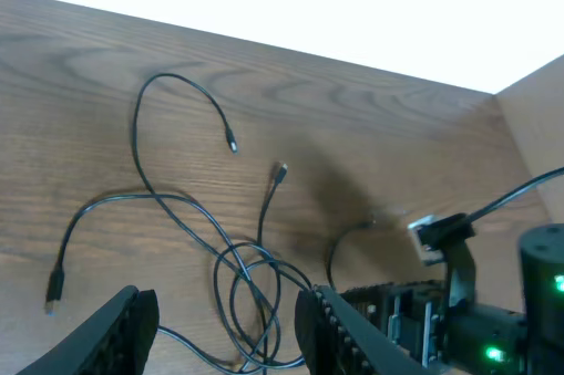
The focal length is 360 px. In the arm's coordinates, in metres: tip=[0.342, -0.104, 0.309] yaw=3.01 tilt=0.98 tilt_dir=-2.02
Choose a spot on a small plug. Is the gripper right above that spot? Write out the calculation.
Small plug: pixel (54, 288)
Going straight down, the gripper lands at: (93, 340)
Gap right in the picture ≈ -0.044 m
Gap up in the picture ≈ 0.047 m
Picture right, in the arm's axes = (cos(yaw), sin(yaw)) = (cos(3.01), sin(3.01)) = (-0.991, 0.131)
Picture up, in the arm's axes = (-sin(yaw), cos(yaw)) = (-0.131, -0.991)
Move = gap right * picture right + gap up * picture up = -0.044 * (-0.991, 0.131) + 0.047 * (-0.131, -0.991) = (0.037, -0.052) m
New position = tip + move = (0.342, -0.104) + (0.037, -0.052) = (0.379, -0.156) m
Distance to move = sqrt(0.037^2 + (-0.052)^2) = 0.064 m
Lined up (within 0.02 m)? 0.064 >= 0.02, so no
